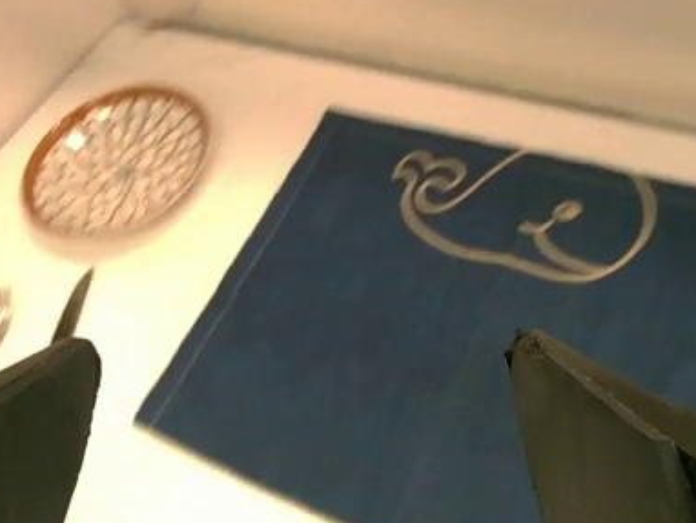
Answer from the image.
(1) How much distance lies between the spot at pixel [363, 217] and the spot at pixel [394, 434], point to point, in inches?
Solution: 8.2 in
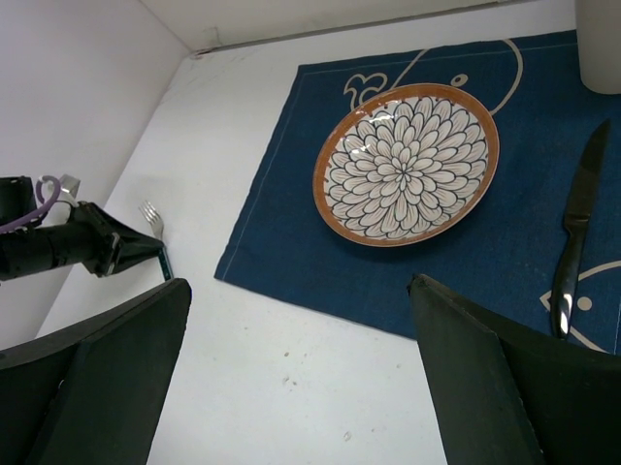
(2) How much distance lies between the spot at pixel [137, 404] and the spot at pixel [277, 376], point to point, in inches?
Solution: 13.4 in
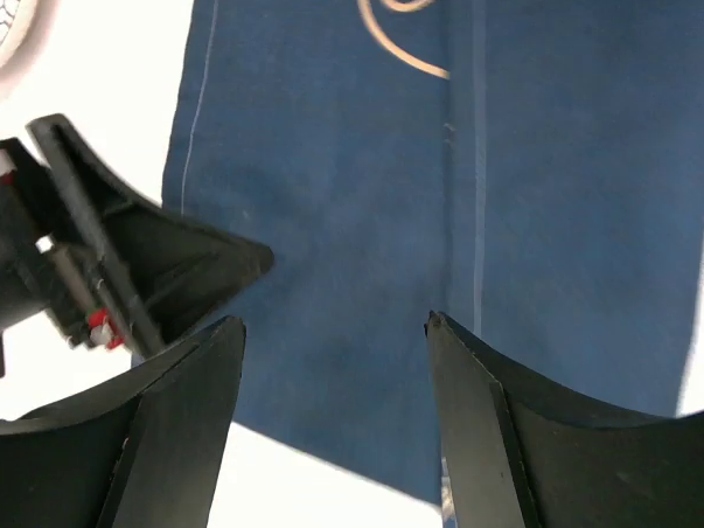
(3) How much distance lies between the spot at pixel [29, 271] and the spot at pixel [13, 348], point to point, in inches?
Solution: 11.1 in
